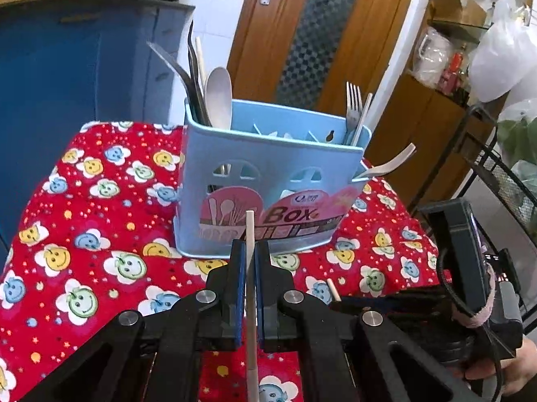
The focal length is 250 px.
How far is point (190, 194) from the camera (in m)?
0.191
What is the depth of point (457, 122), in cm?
69.0
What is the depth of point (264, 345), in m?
0.067
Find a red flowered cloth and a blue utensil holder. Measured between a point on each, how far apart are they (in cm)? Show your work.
Red flowered cloth: pixel (93, 252), depth ≈ 18.9 cm
Blue utensil holder: pixel (299, 184), depth ≈ 20.1 cm
Offset in the image plane ≈ 19.2 cm
Depth offset = 20.1 - 18.9 = 1.2 cm
Distance = sqrt(offset in the image plane^2 + depth offset^2) = sqrt(19.2^2 + 1.2^2) = 19.2 cm
